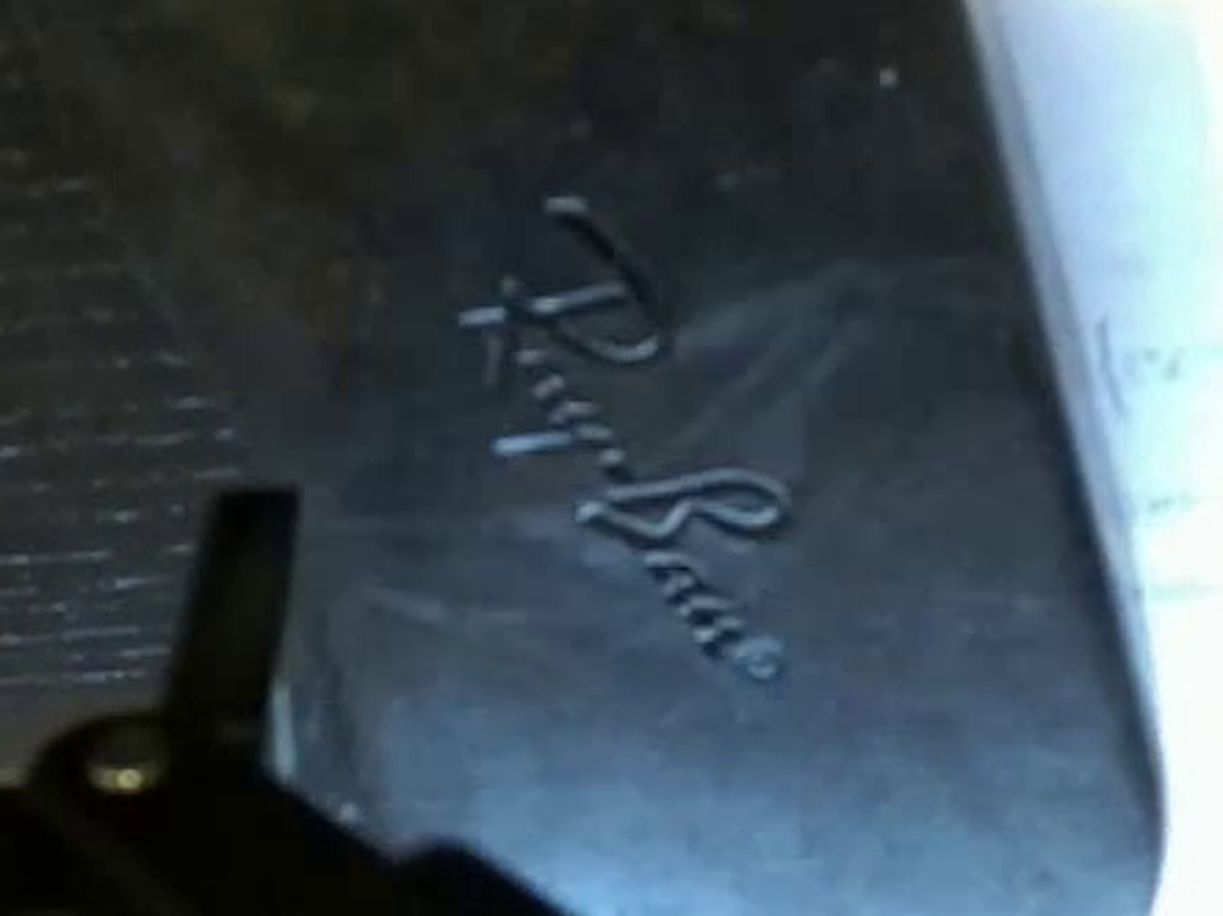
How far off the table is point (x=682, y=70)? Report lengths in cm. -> approximately 4.4 centimeters
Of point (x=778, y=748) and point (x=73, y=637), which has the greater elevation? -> point (x=778, y=748)
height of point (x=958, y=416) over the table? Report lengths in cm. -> approximately 4.5 centimeters
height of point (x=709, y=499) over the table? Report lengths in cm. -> approximately 4.5 centimeters
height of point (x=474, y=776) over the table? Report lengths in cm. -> approximately 4.3 centimeters
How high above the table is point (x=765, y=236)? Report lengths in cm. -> approximately 4.5 centimeters
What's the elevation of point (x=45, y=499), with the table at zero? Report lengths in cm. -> approximately 0.0 centimeters
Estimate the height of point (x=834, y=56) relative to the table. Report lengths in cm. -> approximately 4.4 centimeters
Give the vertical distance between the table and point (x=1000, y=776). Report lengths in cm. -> approximately 4.4 centimeters
